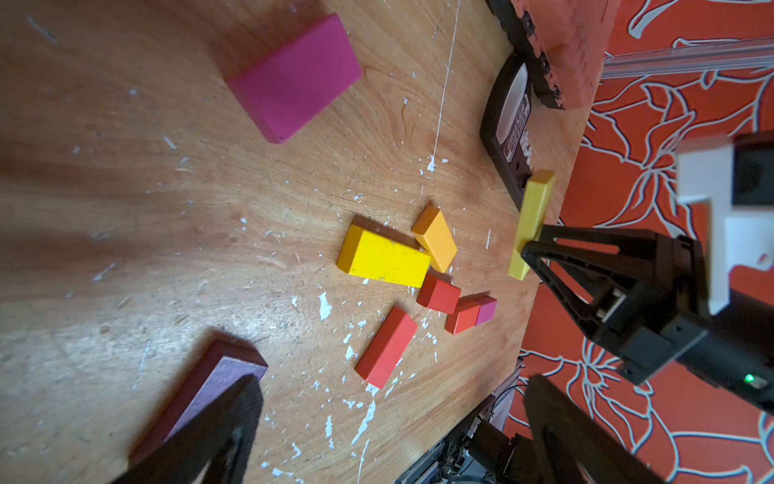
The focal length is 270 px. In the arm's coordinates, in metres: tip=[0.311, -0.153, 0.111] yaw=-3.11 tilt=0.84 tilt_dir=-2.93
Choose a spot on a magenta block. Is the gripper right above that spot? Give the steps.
Magenta block: pixel (291, 84)
Where the gripper would land: (271, 290)
Gap right in the image: about 0.017 m
Gap up in the image: about 0.099 m
Image right, in the arm's axes = (cos(yaw), sin(yaw)) = (cos(-3.11), sin(-3.11)) = (-1.000, -0.032)
Image up, in the arm's axes = (-sin(yaw), cos(yaw)) = (0.032, -1.000)
Move = gap right * image right + gap up * image up = 0.017 * (-1.000, -0.032) + 0.099 * (0.032, -1.000) = (-0.014, -0.100) m
Goal = tip + move = (0.311, -0.153) + (-0.014, -0.100) = (0.297, -0.253) m
Distance to move = sqrt((-0.014)^2 + (-0.100)^2) = 0.101 m
Lined up (within 0.02 m)? 0.101 >= 0.02, so no
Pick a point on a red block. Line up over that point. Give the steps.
Red block: pixel (377, 364)
Where the gripper would land: (271, 290)
Gap right in the image: about 0.069 m
Gap up in the image: about -0.090 m
Image right, in the arm's axes = (cos(yaw), sin(yaw)) = (cos(-3.11), sin(-3.11)) = (-1.000, -0.032)
Image up, in the arm's axes = (-sin(yaw), cos(yaw)) = (0.032, -1.000)
Move = gap right * image right + gap up * image up = 0.069 * (-1.000, -0.032) + (-0.090) * (0.032, -1.000) = (-0.072, 0.088) m
Goal = tip + move = (0.311, -0.153) + (-0.072, 0.088) = (0.239, -0.065) m
Distance to move = sqrt((-0.072)^2 + 0.088^2) = 0.114 m
Already lined up (within 0.02 m)? 0.114 >= 0.02, so no
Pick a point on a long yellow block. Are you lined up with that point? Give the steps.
Long yellow block: pixel (538, 190)
Where the gripper would land: (271, 290)
Gap right in the image: about 0.173 m
Gap up in the image: about 0.039 m
Image right, in the arm's axes = (cos(yaw), sin(yaw)) = (cos(-3.11), sin(-3.11)) = (-1.000, -0.032)
Image up, in the arm's axes = (-sin(yaw), cos(yaw)) = (0.032, -1.000)
Move = gap right * image right + gap up * image up = 0.173 * (-1.000, -0.032) + 0.039 * (0.032, -1.000) = (-0.172, -0.045) m
Goal = tip + move = (0.311, -0.153) + (-0.172, -0.045) = (0.139, -0.198) m
Distance to move = sqrt((-0.172)^2 + (-0.045)^2) = 0.178 m
Lined up (within 0.02 m)? 0.178 >= 0.02, so no
